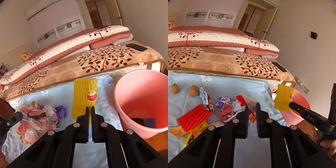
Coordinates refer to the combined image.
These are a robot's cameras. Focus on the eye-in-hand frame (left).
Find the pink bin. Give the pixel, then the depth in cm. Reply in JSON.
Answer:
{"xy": [149, 102], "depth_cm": 26.5}

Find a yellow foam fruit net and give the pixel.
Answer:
(84, 94)

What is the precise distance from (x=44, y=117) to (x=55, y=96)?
180 mm

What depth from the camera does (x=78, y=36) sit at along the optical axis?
1.32 m

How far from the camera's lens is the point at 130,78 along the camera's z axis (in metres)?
0.25

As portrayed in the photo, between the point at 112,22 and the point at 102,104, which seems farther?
the point at 112,22

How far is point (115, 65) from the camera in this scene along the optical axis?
39.9cm

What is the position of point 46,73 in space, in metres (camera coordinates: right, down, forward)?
(-0.278, -0.081, 0.563)

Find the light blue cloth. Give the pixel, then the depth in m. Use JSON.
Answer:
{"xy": [59, 94], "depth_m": 0.336}

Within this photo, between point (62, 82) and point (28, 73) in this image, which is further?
point (28, 73)

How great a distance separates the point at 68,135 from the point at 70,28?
2.72m

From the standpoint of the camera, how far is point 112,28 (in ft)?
1.61

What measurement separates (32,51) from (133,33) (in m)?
2.88

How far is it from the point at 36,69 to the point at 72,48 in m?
0.41

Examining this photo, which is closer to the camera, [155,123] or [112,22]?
[155,123]

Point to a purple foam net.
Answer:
(149, 122)

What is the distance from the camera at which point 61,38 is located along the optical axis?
2.28m

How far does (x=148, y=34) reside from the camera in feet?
3.20

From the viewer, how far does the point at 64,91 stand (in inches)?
13.13

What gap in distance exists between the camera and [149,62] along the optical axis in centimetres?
35.2

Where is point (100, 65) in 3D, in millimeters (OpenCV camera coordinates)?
(83, -96, 420)
